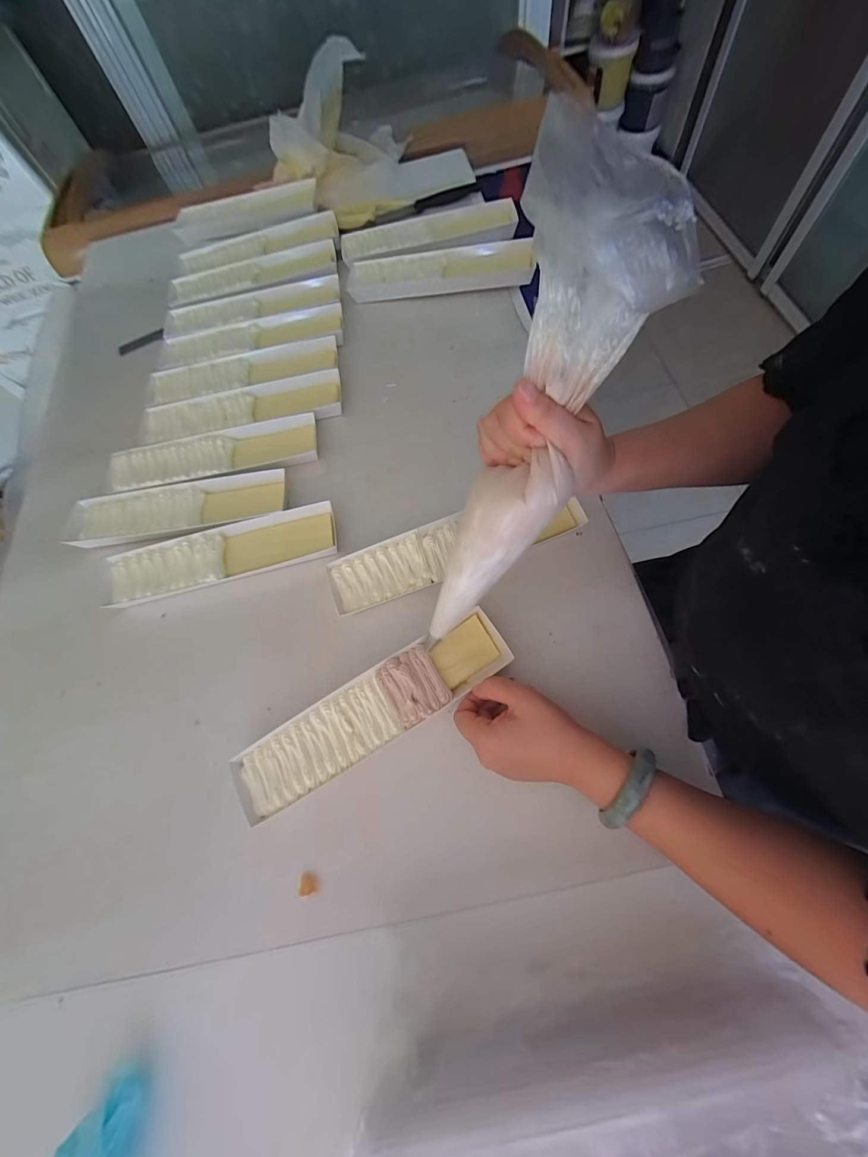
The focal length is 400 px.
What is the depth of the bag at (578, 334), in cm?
29.5
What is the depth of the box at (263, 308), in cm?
66.9
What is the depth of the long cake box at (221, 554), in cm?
50.1
